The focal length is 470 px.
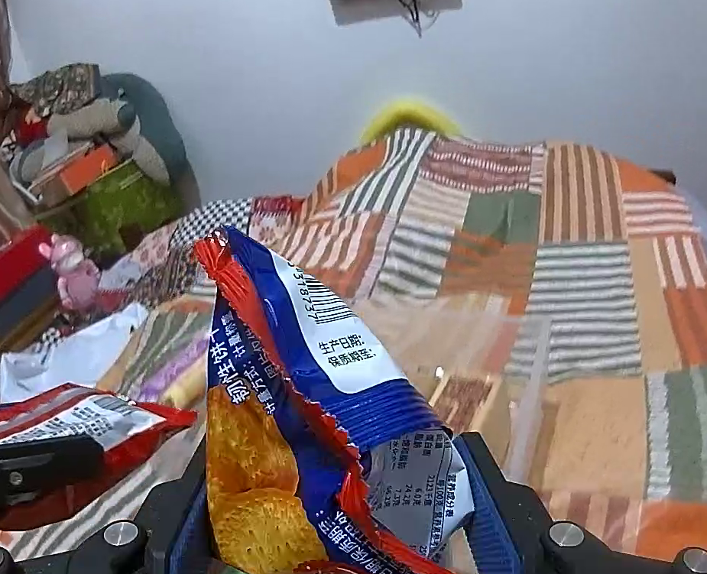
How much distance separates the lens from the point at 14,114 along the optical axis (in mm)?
1639

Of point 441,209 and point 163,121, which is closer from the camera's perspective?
point 441,209

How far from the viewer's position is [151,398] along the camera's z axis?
272 millimetres

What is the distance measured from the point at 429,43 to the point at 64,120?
1.40 metres

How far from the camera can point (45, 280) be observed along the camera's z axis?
106.0cm

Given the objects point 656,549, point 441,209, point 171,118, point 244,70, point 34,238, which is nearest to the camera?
point 656,549

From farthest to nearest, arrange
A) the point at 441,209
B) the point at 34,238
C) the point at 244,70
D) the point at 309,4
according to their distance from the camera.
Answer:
the point at 244,70
the point at 309,4
the point at 34,238
the point at 441,209

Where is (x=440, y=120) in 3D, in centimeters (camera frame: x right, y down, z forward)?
(29.3, -56.4, 151.1)

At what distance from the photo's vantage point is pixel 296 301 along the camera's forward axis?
0.10 m

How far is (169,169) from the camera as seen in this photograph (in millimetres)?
1692

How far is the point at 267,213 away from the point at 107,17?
1297mm

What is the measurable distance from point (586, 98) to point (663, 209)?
0.99 metres

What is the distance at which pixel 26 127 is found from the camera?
162.0 centimetres

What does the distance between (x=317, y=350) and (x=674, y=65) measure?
1.67 m

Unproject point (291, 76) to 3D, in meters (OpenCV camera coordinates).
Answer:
(-0.211, -0.743, 1.543)

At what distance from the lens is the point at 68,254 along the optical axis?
1.03 meters

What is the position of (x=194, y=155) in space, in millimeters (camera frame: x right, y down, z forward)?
(-639, -544, 1802)

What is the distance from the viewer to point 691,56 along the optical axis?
1.11 m

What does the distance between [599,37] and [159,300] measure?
4.840 feet

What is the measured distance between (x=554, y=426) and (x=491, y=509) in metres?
0.24

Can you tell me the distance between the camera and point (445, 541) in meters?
0.09

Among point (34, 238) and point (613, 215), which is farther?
point (34, 238)

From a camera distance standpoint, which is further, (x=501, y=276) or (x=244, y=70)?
(x=244, y=70)
